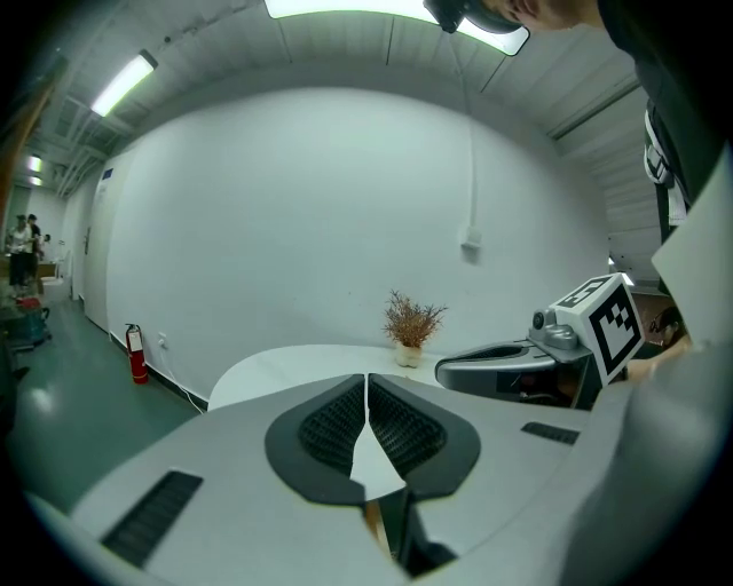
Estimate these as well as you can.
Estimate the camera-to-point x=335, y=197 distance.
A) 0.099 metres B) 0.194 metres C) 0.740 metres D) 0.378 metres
C) 0.740 metres
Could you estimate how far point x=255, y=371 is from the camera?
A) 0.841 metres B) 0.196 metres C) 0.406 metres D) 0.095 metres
C) 0.406 metres
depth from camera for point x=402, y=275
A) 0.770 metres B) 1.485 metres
A) 0.770 metres
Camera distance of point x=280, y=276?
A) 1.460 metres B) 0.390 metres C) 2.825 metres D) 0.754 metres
D) 0.754 metres
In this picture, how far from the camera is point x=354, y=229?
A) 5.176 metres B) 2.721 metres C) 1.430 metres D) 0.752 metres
D) 0.752 metres
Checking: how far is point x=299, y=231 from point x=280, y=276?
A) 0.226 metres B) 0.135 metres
A) 0.226 metres
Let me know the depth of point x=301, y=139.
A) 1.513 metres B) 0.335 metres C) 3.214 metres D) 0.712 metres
D) 0.712 metres
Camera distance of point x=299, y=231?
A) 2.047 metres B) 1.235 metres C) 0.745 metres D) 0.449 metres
C) 0.745 metres
